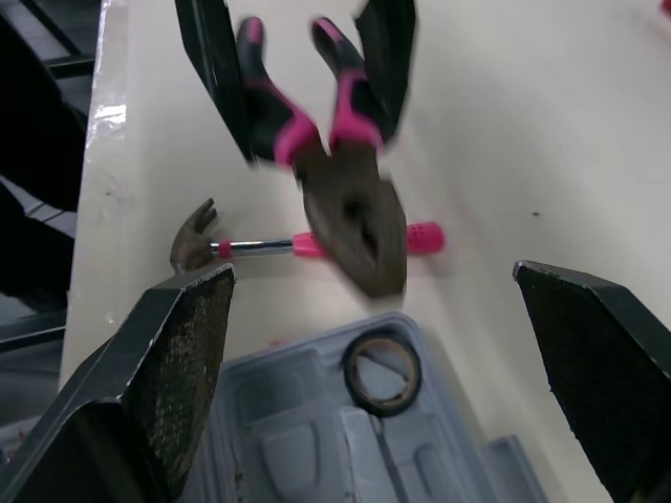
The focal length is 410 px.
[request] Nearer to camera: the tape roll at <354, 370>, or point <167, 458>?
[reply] Point <167, 458>.
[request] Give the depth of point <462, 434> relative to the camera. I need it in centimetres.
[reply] ~20.3 centimetres.
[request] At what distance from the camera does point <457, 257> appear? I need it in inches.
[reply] ~10.8 inches.
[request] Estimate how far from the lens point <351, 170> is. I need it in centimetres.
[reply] ~13.0 centimetres.
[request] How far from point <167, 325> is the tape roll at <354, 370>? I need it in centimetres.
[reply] ~17.0 centimetres.
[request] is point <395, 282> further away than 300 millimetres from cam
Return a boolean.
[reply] False
